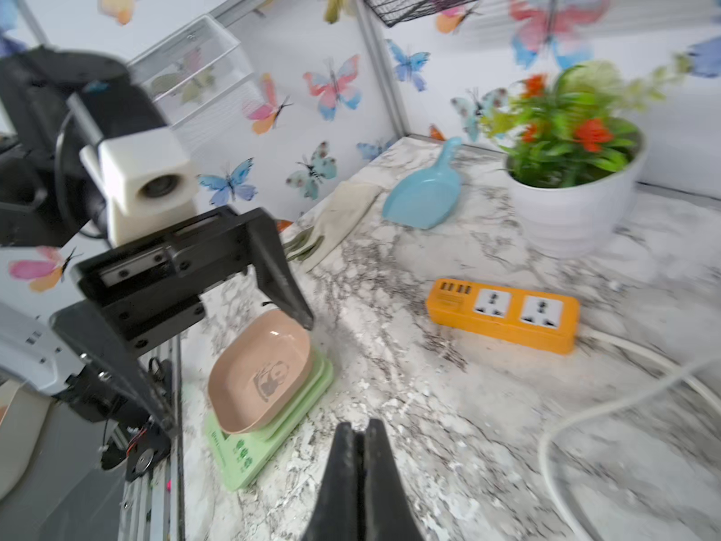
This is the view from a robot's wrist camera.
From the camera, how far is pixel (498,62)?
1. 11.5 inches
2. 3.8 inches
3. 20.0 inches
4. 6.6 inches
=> 3. 20.0 inches
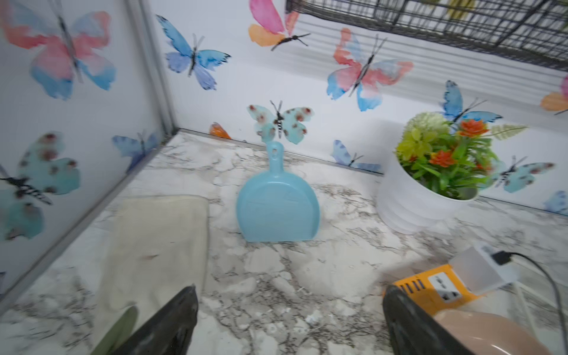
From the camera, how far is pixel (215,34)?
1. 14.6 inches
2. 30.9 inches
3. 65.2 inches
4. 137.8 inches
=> 1. 14.6 inches
